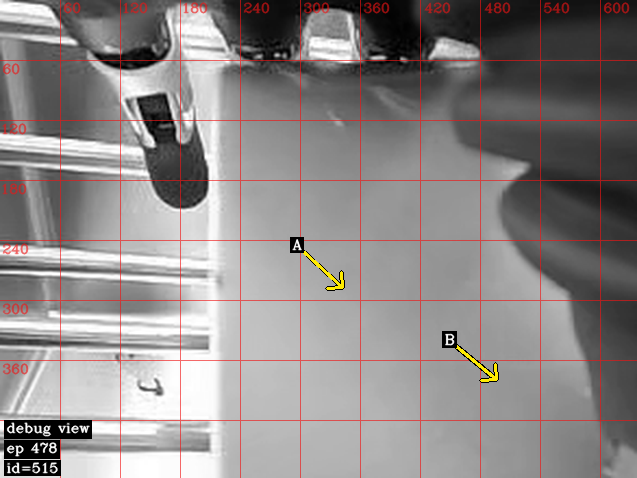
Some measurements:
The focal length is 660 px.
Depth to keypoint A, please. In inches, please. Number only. 3.1
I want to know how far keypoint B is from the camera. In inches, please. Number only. 3.0
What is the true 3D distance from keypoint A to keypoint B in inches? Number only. 0.9
